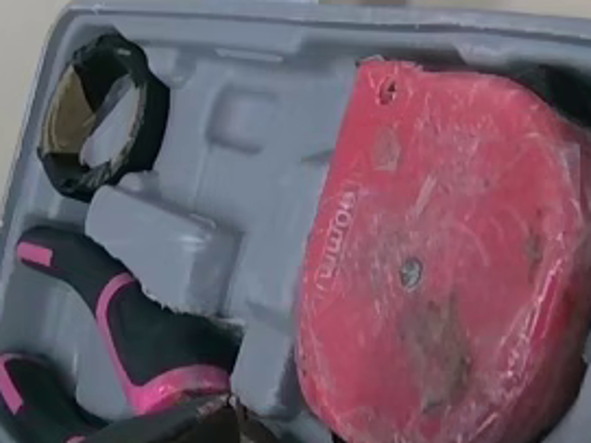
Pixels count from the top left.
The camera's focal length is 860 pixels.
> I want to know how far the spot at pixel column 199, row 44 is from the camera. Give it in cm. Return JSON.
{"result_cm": 19.9}
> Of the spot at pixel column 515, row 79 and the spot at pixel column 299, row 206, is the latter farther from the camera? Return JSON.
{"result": true}
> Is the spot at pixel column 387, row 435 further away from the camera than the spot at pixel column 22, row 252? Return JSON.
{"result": false}
